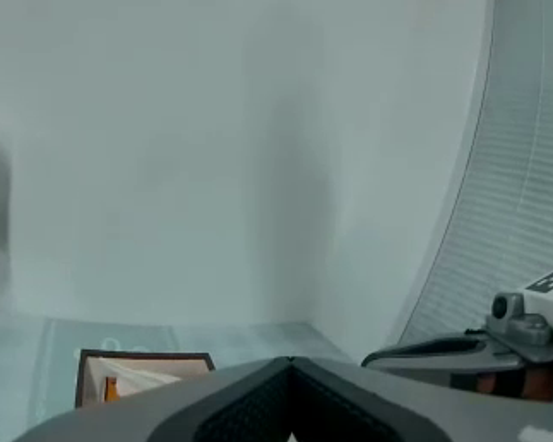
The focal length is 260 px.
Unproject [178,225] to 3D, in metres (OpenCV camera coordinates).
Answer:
(-0.216, 0.008, 0.559)

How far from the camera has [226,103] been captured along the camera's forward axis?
1.796 feet

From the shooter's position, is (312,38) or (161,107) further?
(312,38)

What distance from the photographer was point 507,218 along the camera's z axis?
49.2 cm

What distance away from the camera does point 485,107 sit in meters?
0.578

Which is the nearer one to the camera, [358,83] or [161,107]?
[161,107]

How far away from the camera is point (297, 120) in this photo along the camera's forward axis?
0.653m

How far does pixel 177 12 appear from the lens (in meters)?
0.437

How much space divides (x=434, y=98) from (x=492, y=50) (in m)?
0.257

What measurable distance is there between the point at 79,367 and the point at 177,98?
0.495 meters

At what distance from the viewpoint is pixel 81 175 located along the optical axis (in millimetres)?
430

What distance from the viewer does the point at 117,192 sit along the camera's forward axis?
47.5 cm

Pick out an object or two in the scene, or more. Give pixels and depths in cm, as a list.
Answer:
- box [141,374]: 29.3 cm

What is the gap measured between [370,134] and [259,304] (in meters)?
0.651

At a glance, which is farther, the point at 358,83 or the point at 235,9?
the point at 358,83

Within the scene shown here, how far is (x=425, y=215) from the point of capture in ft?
2.131

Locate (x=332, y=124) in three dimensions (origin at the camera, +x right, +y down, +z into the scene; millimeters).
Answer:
(160, -282, 716)

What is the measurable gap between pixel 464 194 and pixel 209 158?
650 millimetres
